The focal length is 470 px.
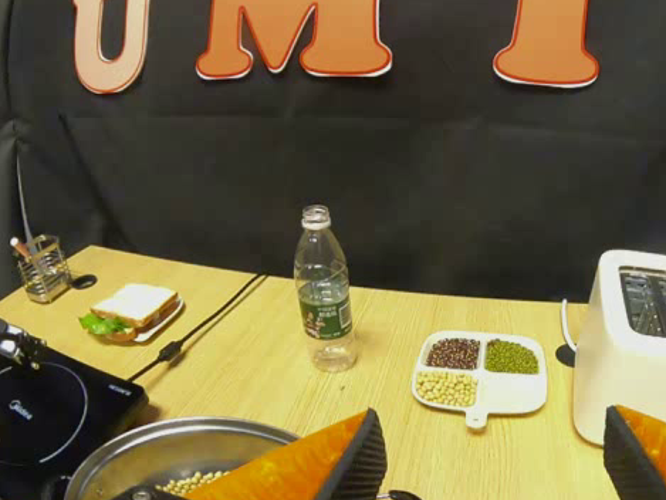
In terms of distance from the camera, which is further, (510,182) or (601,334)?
(510,182)

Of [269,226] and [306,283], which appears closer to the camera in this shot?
[306,283]

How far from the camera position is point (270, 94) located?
0.734 metres

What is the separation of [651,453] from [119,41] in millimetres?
1017

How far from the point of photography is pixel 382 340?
609mm

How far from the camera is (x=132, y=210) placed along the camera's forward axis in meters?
0.933

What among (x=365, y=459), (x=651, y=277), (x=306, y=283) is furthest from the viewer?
(x=306, y=283)

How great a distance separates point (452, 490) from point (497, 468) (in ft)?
0.171

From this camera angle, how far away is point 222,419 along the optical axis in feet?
1.255

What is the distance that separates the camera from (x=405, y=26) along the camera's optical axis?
61.2cm

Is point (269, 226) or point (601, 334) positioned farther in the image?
point (269, 226)

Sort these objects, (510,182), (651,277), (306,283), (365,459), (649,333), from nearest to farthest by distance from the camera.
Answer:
(365,459), (649,333), (651,277), (306,283), (510,182)

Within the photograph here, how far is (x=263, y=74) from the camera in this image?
2.369ft

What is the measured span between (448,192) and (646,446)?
2.103 ft

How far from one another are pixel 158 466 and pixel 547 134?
2.240 ft

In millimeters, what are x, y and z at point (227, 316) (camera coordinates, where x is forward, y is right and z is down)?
(704, -166, 110)

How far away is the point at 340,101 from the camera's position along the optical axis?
0.699 meters

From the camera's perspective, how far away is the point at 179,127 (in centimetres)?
81.9

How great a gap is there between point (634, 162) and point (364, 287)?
512 millimetres

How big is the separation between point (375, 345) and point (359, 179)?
30.7 cm

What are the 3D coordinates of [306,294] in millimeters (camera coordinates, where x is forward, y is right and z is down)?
(493, -30, 52)

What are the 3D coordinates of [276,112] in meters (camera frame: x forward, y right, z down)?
(0.745, -0.104, -0.252)

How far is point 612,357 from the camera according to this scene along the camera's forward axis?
12.01 inches
